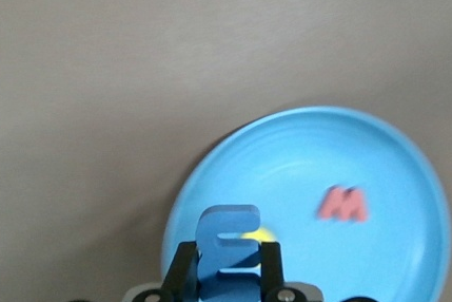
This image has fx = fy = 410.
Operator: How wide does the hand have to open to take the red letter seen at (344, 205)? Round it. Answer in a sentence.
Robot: Edge to edge, the red letter seen at (344, 205) spans 1 in.
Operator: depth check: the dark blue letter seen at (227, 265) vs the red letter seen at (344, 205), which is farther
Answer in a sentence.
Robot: Between the dark blue letter seen at (227, 265) and the red letter seen at (344, 205), the object deeper in the scene is the red letter.
